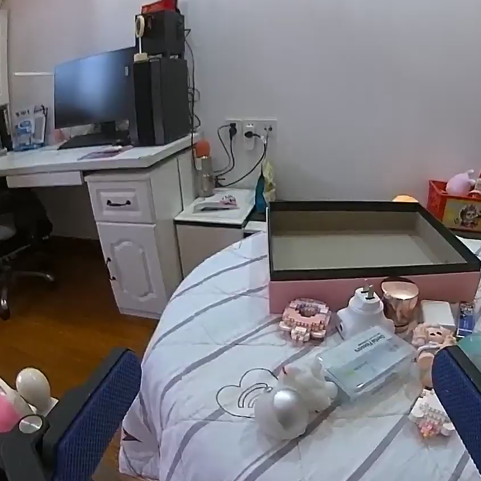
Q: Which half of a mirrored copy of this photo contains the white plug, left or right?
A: left
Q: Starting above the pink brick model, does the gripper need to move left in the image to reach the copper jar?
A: no
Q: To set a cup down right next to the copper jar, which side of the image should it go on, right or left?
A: right
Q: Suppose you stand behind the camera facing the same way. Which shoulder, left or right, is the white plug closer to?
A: right
